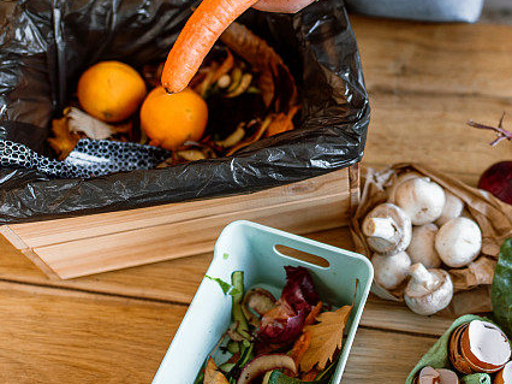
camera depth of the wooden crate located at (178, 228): 61.8 cm.
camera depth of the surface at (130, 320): 63.0 cm.
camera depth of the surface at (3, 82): 64.6 cm.
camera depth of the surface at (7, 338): 62.4 cm.
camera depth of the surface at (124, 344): 61.8 cm.
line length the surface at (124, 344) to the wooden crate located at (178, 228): 11.5 cm.
